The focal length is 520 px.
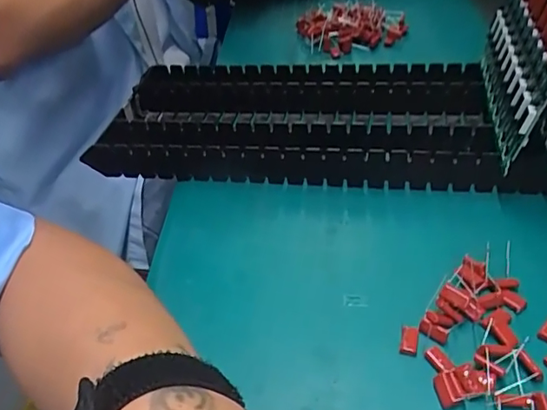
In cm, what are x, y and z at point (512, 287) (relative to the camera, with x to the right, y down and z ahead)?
(14.0, 4.8, 30.7)

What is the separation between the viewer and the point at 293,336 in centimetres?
31.4

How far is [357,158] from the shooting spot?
380mm

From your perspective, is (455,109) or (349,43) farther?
(349,43)

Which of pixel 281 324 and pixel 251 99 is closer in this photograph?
pixel 281 324

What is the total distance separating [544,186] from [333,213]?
0.485ft

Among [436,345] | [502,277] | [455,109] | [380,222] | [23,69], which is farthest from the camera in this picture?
[23,69]

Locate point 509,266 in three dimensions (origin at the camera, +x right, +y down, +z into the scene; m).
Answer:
(0.142, 0.037, 0.315)

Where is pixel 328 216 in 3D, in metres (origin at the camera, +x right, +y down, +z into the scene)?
(0.039, 0.008, 0.374)

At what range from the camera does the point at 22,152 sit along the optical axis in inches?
24.18

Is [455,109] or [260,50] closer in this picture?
[455,109]

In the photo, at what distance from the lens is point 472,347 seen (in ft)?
0.927

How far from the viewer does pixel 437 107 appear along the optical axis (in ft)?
1.458

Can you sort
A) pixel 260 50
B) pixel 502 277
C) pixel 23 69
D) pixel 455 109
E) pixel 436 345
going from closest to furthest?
pixel 436 345 < pixel 502 277 < pixel 455 109 < pixel 23 69 < pixel 260 50

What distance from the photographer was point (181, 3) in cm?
67.7

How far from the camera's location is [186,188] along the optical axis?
1.345 ft

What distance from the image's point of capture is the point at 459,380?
0.258 meters

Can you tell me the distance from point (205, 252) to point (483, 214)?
19.2 cm

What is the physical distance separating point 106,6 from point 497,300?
0.507 metres

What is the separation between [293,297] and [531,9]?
0.837 ft

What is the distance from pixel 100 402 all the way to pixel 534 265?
0.847 ft

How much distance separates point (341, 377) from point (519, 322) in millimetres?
103

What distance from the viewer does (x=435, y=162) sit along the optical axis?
37.1 cm
